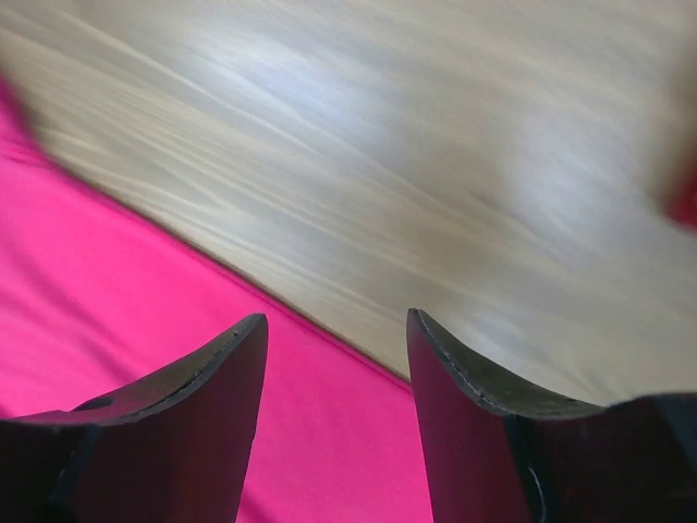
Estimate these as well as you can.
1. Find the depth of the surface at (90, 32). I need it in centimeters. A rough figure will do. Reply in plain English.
Looking through the camera, the surface at (90, 32) is about 23 centimetres away.
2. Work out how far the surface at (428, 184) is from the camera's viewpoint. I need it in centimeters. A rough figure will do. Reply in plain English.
The surface at (428, 184) sits 20 centimetres from the camera.
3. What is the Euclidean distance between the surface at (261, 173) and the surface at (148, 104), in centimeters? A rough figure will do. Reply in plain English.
A straight line from the surface at (261, 173) to the surface at (148, 104) would be 7 centimetres long.
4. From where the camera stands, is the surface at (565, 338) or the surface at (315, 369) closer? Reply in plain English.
Depth-wise, of the surface at (565, 338) and the surface at (315, 369), the nearer is the surface at (565, 338).
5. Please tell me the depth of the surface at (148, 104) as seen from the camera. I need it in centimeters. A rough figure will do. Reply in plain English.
The camera is separated from the surface at (148, 104) by 23 centimetres.
